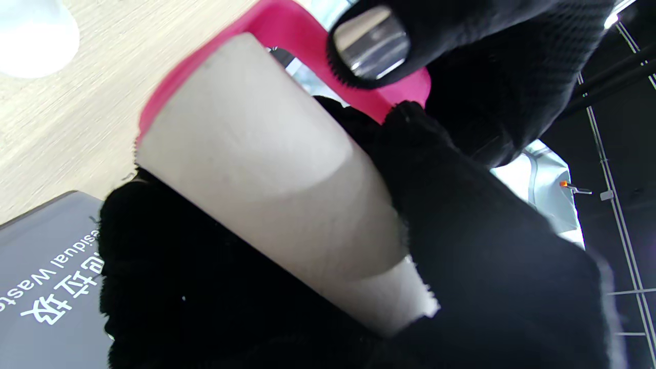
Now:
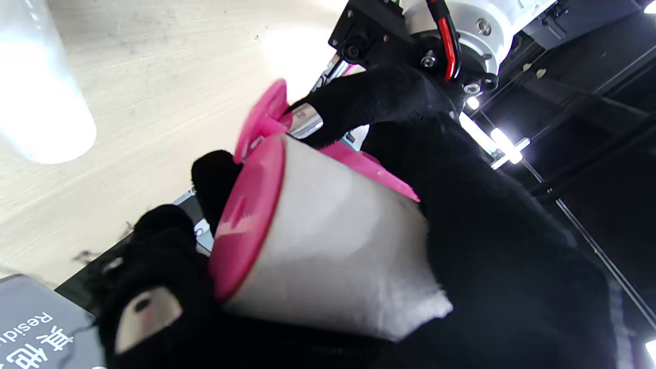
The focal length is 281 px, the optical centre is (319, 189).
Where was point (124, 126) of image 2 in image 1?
[120, 20]
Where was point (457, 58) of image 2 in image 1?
out of view
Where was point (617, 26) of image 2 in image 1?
out of view
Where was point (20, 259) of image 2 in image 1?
[67, 176]
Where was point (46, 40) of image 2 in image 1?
out of view
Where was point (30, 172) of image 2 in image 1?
[34, 89]
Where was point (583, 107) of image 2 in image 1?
out of view
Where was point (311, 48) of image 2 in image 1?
out of view
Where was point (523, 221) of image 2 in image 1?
on the gripper
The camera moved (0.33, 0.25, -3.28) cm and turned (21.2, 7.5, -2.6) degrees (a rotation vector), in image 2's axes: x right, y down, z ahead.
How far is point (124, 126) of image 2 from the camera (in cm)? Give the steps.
Same point in image 1: (120, 20)
Lens distortion: small
Corrected for the turn = (120, 20) rotated by (-21.2, -7.5, 2.6) degrees = (100, 122)
Parallax in x = 100 - 124 = -24 px
Pixels from centre = 100 - 319 = -219 px
Depth = (focal length × move right - pixels from centre × move ahead) / parallax = (281 × 0.33 - (-219) × (-3.28)) / (-24) = (92.73 - 718.32) / (-24) = -625.59 / (-24) = 26.1 cm
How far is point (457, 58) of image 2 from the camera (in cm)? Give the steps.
Same point in image 1: out of view, so can't triangulate
Depth by eye ≈ 16.7 cm
